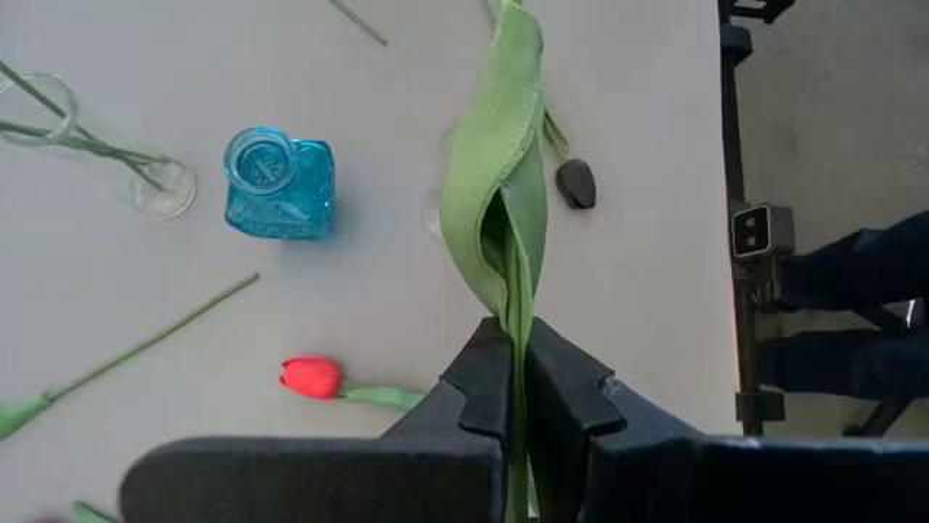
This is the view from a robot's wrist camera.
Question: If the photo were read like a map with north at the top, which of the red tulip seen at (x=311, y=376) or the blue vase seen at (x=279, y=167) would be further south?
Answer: the red tulip

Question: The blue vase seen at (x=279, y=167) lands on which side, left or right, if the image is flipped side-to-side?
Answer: right

